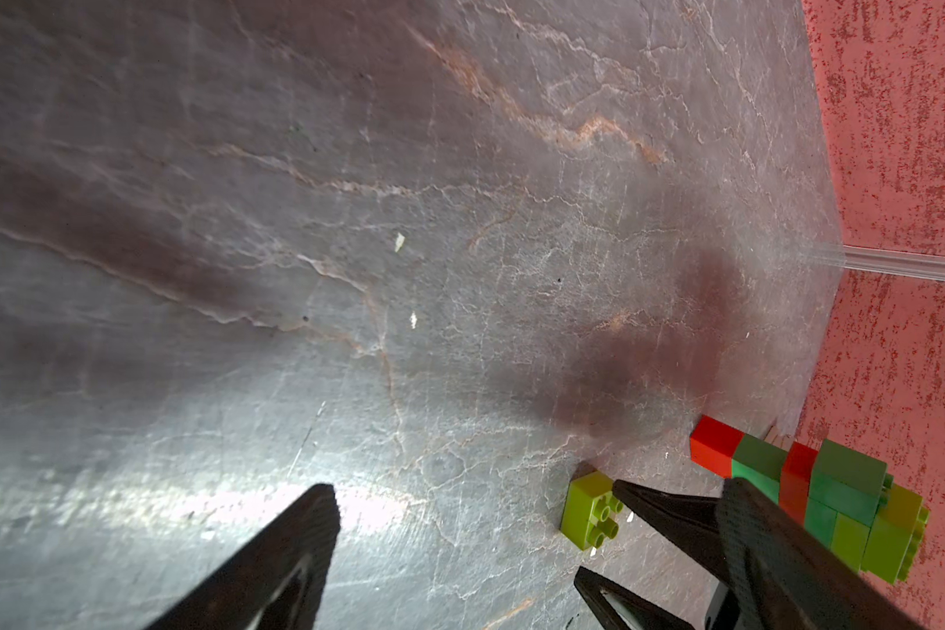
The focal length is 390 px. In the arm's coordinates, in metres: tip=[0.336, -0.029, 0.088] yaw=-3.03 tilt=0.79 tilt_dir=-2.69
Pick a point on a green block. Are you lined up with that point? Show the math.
Green block: pixel (822, 491)
Spot straight below the gripper: (390, 386)
Offset right in the image ≈ 0.274 m
Offset up in the image ≈ -0.141 m
Image right, in the arm's axes = (cos(yaw), sin(yaw)) = (cos(-3.03), sin(-3.03)) = (-0.994, -0.111)
Image up, in the arm's axes = (-sin(yaw), cos(yaw)) = (0.111, -0.994)
Move = offset right × image right + offset up × image up = 0.274 × (-0.994, -0.111) + (-0.141) × (0.111, -0.994) = (-0.288, 0.110) m
New position = tip + move = (0.336, -0.029) + (-0.288, 0.110) = (0.048, 0.081) m
Distance to move = √((-0.288)² + 0.110²) = 0.308 m
Lined up (within 0.02 m)? 0.308 ≥ 0.02, so no
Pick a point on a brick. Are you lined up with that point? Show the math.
Brick: pixel (593, 509)
Spot straight below the gripper: (390, 386)
Offset right in the image ≈ 0.110 m
Offset up in the image ≈ -0.110 m
Image right, in the arm's axes = (cos(yaw), sin(yaw)) = (cos(-3.03), sin(-3.03)) = (-0.994, -0.111)
Image up, in the arm's axes = (-sin(yaw), cos(yaw)) = (0.111, -0.994)
Move = offset right × image right + offset up × image up = 0.110 × (-0.994, -0.111) + (-0.110) × (0.111, -0.994) = (-0.122, 0.097) m
New position = tip + move = (0.336, -0.029) + (-0.122, 0.097) = (0.214, 0.068) m
Distance to move = √((-0.122)² + 0.097²) = 0.156 m
Lined up (within 0.02 m)? 0.156 ≥ 0.02, so no
